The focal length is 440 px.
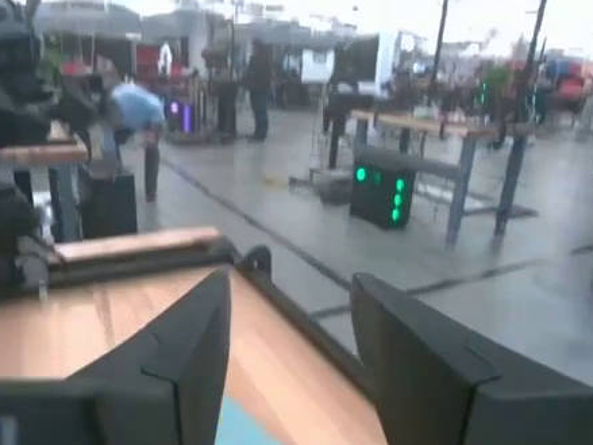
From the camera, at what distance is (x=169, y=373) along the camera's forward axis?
2.38 inches

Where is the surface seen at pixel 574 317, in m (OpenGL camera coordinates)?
(1.379, -0.475, -2.364)

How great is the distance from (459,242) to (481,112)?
979 mm

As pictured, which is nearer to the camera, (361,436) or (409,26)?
(361,436)

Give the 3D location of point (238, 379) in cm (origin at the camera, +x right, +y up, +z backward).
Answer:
(-6.5, -17.4, -48.3)

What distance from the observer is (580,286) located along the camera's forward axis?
8.898 ft

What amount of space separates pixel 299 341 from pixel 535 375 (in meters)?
0.514

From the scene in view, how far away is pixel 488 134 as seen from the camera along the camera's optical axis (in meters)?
3.089

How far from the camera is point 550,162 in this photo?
5.357m

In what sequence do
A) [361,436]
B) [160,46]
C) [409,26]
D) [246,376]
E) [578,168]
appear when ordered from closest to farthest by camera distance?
[361,436] → [246,376] → [409,26] → [160,46] → [578,168]

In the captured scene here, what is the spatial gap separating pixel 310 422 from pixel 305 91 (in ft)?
16.529

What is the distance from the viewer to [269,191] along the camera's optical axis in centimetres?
426.2

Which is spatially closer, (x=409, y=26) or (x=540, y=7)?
(x=540, y=7)

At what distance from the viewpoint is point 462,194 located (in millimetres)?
3184

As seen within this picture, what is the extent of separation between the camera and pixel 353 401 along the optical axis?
0.468 metres

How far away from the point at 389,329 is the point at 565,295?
2917 mm

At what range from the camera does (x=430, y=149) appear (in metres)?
3.663

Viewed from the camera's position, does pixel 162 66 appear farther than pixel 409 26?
Yes

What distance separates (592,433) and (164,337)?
56 mm

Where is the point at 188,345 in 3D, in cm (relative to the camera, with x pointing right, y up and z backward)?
(-1.8, -2.0, -6.9)

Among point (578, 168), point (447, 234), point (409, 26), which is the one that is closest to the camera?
point (447, 234)

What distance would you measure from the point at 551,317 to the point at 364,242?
119.1 cm

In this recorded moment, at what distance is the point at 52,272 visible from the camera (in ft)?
2.136
